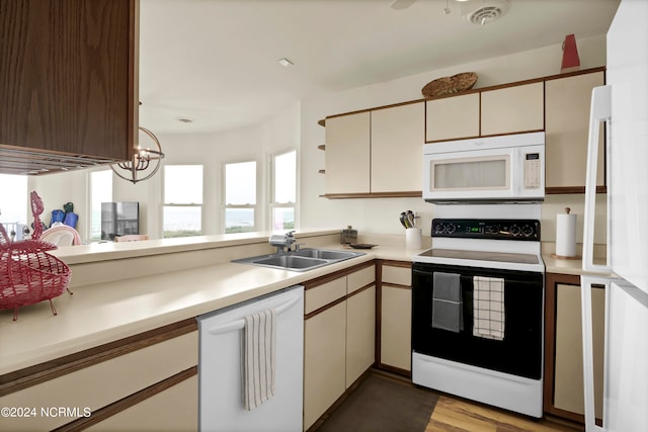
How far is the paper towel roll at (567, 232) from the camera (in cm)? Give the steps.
Edge pixels: (566, 207), (565, 257)
True span: about 34.2 cm
Span in pixels = sqrt((566 - 565)^2 + (257 - 207)^2) = 50 px
Focal length: about 320 px
Depth = focal length * true span / span in pixels = 320 * 34.2 / 50 = 218.9 cm
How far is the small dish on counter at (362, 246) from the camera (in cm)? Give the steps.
Edge pixels: (348, 245), (376, 245)
True span: about 24.8 cm
Span in pixels = 376 - 348 = 28 px
Depth = focal length * true span / span in pixels = 320 * 24.8 / 28 = 283.4 cm
